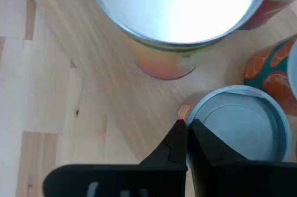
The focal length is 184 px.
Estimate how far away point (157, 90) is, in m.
0.160
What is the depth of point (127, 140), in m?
0.160
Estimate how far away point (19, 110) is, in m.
0.195
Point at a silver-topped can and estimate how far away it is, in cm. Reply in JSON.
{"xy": [238, 121], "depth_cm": 11.3}
